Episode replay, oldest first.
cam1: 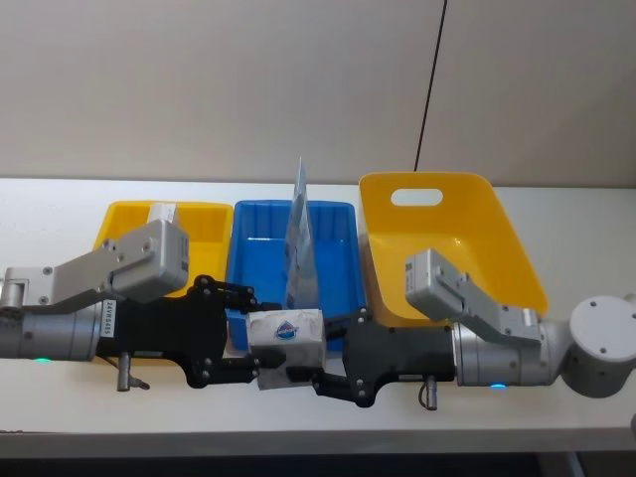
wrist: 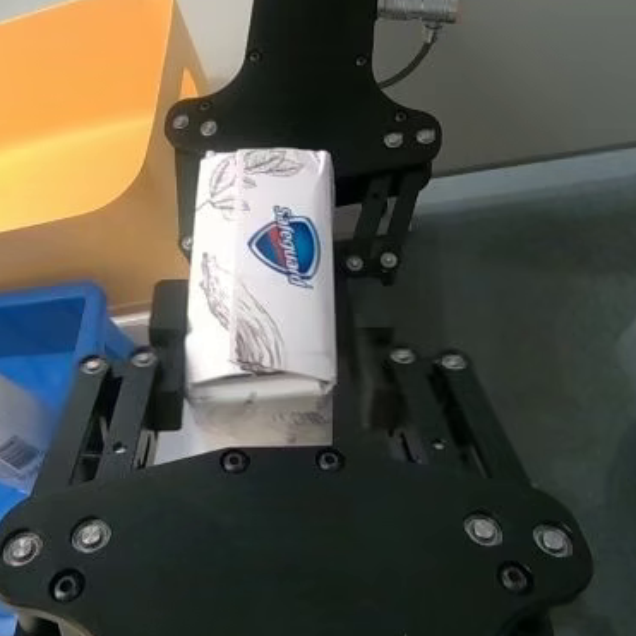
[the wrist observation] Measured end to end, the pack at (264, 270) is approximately 3 inches.
